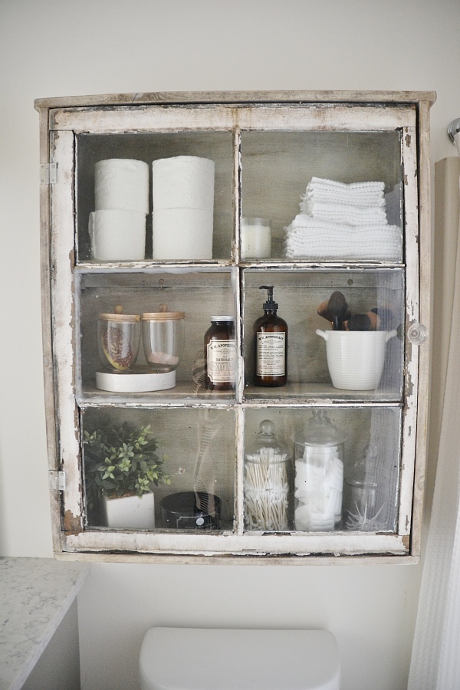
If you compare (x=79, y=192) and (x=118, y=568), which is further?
(x=118, y=568)

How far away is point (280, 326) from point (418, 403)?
365 mm

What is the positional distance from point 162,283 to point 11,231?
55 cm

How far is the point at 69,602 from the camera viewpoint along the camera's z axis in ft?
4.13

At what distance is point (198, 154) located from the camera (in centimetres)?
111

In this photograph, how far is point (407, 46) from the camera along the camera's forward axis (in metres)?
1.34

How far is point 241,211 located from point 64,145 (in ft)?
1.43

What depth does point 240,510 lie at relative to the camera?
1131 mm

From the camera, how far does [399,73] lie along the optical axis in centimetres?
134

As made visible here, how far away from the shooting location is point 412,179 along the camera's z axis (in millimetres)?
1083

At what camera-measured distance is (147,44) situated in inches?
53.6

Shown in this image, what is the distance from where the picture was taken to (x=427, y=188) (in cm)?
108

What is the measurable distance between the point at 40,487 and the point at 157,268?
0.80 m

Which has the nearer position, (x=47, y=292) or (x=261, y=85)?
(x=47, y=292)

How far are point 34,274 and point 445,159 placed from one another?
119 centimetres

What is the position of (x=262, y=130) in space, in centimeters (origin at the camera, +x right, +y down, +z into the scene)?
(7, -49, 109)

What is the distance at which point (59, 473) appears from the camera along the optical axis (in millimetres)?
1128

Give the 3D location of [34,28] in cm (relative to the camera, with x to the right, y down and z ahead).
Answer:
(-56, -91, 137)

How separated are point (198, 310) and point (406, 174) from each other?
22.5 inches

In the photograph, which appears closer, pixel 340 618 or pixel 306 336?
pixel 306 336

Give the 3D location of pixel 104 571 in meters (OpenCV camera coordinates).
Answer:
(-0.39, 0.70, 1.47)
